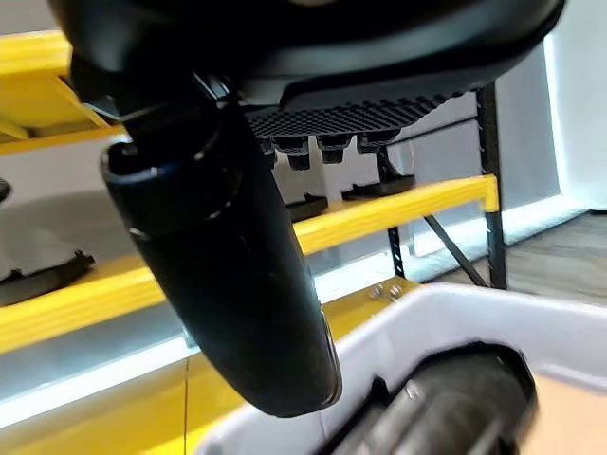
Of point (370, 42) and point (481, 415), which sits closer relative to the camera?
point (370, 42)

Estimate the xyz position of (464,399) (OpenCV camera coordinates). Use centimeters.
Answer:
(17.6, 17.7, 31.2)

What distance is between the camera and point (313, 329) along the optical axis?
0.08m

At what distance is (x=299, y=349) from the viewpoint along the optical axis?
0.251ft

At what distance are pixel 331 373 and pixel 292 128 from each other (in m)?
0.08

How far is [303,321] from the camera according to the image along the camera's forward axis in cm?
7.4

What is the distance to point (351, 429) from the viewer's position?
335 mm

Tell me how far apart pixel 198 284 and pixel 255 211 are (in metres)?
0.02

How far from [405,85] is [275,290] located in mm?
48

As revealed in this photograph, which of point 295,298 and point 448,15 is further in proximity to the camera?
point 295,298

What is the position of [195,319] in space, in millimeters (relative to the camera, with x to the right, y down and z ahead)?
(-25, 19, 67)

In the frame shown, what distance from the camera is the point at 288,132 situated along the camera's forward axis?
0.271 ft

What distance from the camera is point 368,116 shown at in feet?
0.22

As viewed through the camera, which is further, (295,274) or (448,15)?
(295,274)

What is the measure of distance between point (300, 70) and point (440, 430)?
1.166 feet

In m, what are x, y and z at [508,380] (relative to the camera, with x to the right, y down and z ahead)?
(0.232, 0.162, 0.322)

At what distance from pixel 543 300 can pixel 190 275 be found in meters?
0.41

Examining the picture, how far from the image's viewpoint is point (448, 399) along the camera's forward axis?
0.32 metres

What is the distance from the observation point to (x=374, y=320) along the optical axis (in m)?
0.41

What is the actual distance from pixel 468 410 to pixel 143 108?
0.38 m

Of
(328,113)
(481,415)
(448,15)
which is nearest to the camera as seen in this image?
(448,15)

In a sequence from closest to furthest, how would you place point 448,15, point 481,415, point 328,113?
point 448,15
point 328,113
point 481,415

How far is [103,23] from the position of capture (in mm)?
43
